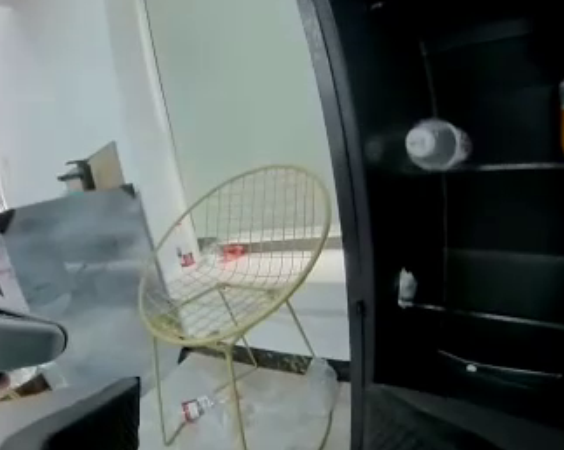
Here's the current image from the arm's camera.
How far from the camera would you say the spot at pixel [84, 138] is? [inches]
41.4 inches
Please determine how far apart the spot at pixel [292, 35] and the spot at pixel [49, 121] are. [inches]
56.3 inches
Which one's nearer, the spot at pixel [49, 121] or the spot at pixel [128, 318]?
the spot at pixel [128, 318]
Estimate the distance between the camera and the spot at pixel [229, 171]. [inches]
41.6 inches
